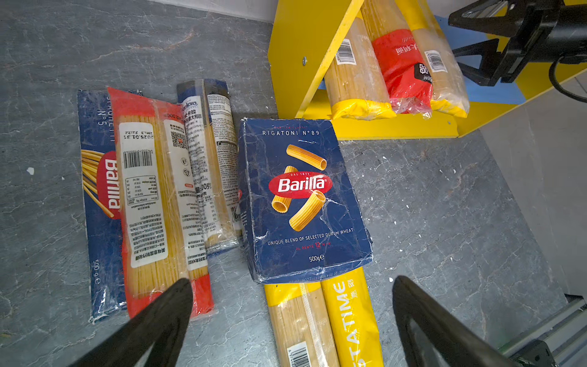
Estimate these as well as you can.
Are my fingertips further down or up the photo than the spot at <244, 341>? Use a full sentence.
The fingertips are further up in the photo.
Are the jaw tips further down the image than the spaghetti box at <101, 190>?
Yes.
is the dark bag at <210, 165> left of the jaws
Yes
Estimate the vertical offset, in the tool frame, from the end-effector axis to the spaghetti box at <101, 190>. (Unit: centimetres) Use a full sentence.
The up/down offset of the spaghetti box at <101, 190> from the tool axis, in the end effector's frame, is 3.6 centimetres down.
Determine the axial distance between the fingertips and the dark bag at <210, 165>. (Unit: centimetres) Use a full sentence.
Only counting the approach direction, the dark bag at <210, 165> is forward of the fingertip plane by 20.7 centimetres.
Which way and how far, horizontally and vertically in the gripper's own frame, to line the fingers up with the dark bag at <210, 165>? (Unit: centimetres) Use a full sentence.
To line the gripper up with the dark bag at <210, 165> in its own frame, it should move 11.5 centimetres left and 3.4 centimetres down.
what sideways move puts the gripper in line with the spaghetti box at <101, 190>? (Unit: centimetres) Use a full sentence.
I need to move sideways to line up with the spaghetti box at <101, 190>, and the move is 22.1 centimetres left.
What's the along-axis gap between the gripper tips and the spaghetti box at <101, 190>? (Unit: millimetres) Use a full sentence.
To be level with the spaghetti box at <101, 190>, the gripper must still advance 148 millimetres.
